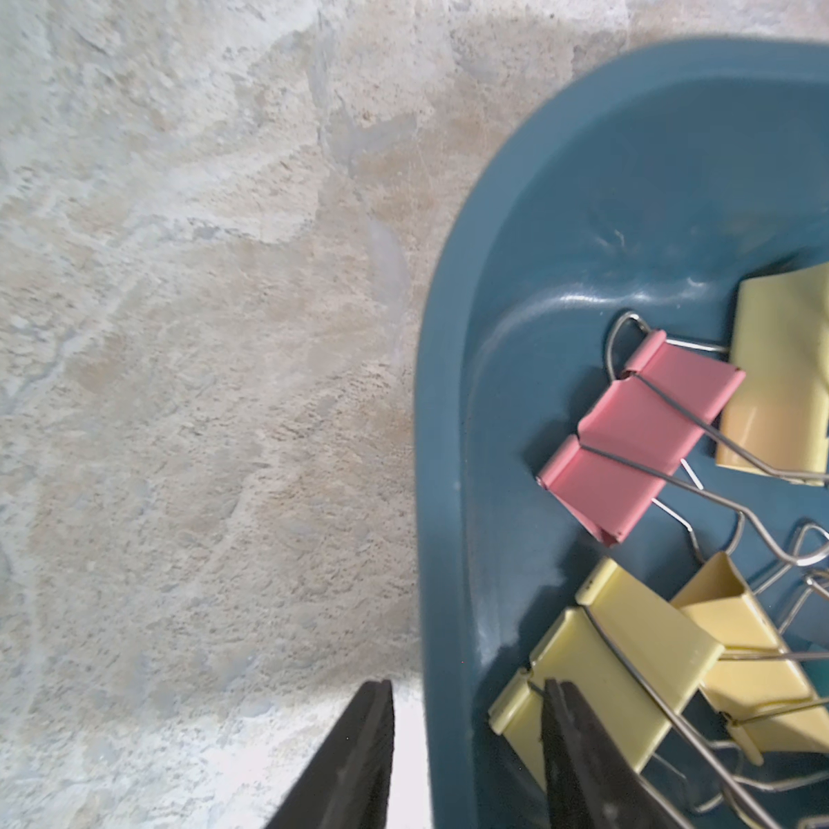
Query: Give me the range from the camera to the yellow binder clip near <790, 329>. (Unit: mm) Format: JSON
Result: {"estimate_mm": 121}
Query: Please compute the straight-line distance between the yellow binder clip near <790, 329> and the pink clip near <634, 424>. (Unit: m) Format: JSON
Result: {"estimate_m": 0.047}
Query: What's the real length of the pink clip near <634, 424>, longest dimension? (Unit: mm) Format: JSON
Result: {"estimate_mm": 51}
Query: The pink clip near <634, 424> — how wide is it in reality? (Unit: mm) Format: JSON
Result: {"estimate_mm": 25}
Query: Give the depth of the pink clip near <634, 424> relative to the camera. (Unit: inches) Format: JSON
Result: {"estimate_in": 4.8}
